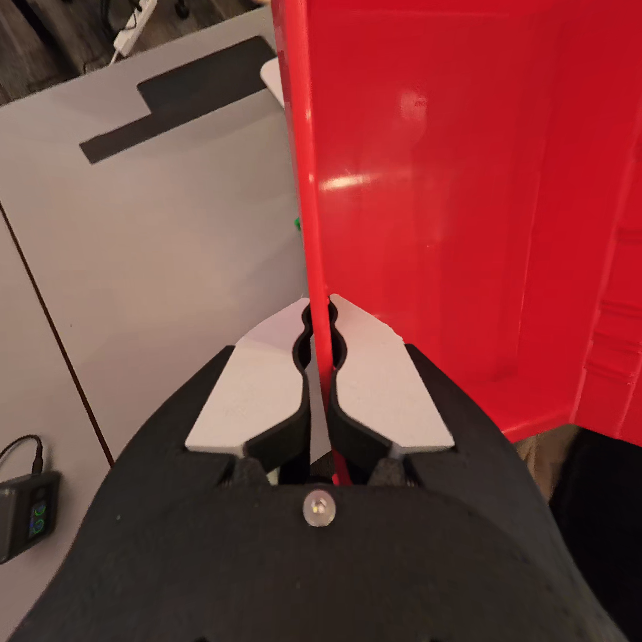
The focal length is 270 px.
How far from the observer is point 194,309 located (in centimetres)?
39.4

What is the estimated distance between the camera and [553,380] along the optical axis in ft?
0.698

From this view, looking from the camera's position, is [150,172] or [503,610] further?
[150,172]

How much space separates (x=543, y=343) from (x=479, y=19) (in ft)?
0.712

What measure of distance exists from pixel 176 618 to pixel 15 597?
52.2 centimetres

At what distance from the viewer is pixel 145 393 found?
368mm

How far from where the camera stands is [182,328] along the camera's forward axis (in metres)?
0.387

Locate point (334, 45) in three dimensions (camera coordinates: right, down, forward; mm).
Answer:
(7, -142, 139)

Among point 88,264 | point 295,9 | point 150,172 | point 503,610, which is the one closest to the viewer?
point 503,610

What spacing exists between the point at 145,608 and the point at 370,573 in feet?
0.108

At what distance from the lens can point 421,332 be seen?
0.670 ft

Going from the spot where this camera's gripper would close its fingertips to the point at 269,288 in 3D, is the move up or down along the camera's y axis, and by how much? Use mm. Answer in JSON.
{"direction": "up", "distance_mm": 39}

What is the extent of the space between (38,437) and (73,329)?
14.4 cm

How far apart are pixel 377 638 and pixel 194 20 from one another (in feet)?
7.433

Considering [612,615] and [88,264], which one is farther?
[88,264]

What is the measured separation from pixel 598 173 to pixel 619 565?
359 millimetres

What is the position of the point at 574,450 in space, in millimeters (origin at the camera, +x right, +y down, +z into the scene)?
(321, 164, 341)

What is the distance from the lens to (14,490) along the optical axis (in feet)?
0.965

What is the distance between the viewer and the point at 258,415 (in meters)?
0.070

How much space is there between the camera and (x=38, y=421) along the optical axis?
0.357m

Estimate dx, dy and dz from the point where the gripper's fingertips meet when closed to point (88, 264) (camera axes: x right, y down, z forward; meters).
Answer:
(-0.349, -0.074, 0.261)

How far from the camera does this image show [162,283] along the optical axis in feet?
1.315

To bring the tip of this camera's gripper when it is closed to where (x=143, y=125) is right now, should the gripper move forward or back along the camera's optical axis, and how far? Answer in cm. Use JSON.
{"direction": "forward", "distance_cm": 31.9}

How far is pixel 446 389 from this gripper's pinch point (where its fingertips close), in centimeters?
8.0

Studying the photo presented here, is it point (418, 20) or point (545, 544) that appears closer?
point (545, 544)

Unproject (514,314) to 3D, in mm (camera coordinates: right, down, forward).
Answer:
(159, -5, 221)

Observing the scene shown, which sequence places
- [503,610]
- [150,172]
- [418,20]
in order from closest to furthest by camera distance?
1. [503,610]
2. [418,20]
3. [150,172]
